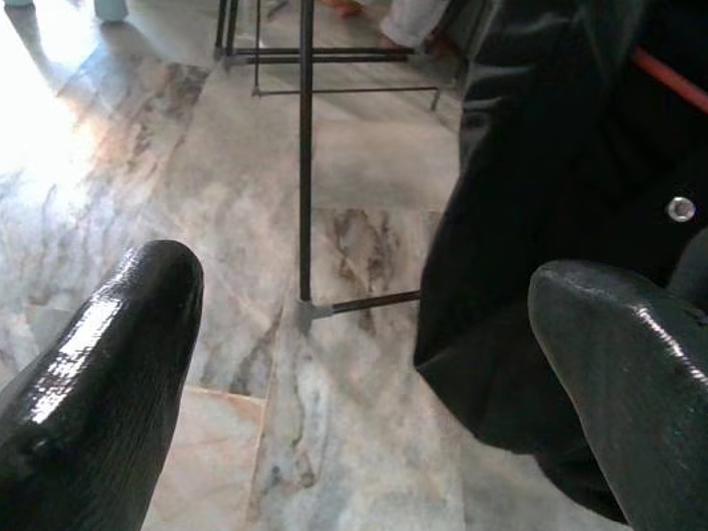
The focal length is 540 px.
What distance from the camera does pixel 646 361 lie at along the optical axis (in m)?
0.072

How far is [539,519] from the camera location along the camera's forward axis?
0.791 m

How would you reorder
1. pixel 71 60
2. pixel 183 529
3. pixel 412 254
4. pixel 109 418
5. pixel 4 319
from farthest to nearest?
pixel 71 60 → pixel 412 254 → pixel 4 319 → pixel 183 529 → pixel 109 418

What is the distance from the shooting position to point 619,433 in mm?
78

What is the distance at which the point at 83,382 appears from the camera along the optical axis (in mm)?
61

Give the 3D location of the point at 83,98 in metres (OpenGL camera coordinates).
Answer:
(-0.602, 0.370, -1.171)

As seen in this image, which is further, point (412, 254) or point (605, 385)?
point (412, 254)

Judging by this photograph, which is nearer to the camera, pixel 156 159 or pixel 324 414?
pixel 324 414

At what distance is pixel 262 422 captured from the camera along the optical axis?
2.625 feet

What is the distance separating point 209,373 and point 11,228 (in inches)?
17.77

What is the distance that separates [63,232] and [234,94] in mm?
528

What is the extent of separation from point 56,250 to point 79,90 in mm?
467

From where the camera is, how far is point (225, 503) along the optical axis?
72.3cm

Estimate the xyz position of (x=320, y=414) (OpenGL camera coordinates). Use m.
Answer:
(-0.050, -0.225, -0.824)

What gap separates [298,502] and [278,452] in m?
0.073

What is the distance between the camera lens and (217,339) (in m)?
0.868

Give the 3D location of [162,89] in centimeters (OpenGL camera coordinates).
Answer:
(-44.5, 41.0, -123.4)

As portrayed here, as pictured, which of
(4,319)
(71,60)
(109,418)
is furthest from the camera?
(71,60)

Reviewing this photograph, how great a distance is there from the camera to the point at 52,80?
3.911 feet

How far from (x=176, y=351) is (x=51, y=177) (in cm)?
109.9

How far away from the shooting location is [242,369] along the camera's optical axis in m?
0.844

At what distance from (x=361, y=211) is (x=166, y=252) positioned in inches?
40.07

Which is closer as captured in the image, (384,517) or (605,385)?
(605,385)
